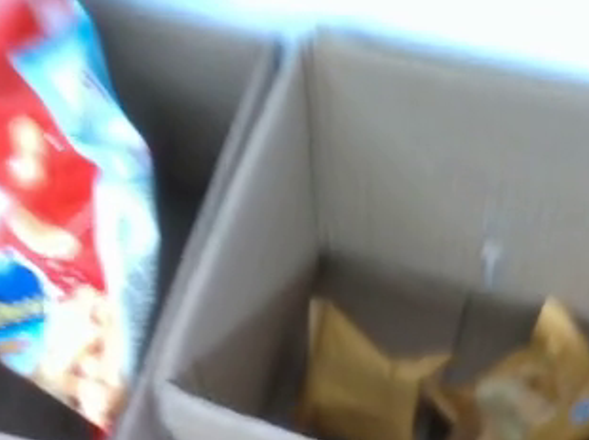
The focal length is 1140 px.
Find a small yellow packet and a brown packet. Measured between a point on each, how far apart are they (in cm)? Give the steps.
Small yellow packet: pixel (551, 391), depth ≈ 56.6 cm
Brown packet: pixel (361, 393), depth ≈ 54.8 cm
Offset across the image ≈ 9.4 cm
Depth offset = 56.6 - 54.8 = 1.8 cm
Distance = √(offset across the image² + depth offset²) = √(9.4² + 1.8²) = 9.6 cm
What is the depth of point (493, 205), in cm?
55.6
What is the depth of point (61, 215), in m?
0.465
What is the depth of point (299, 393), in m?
0.574
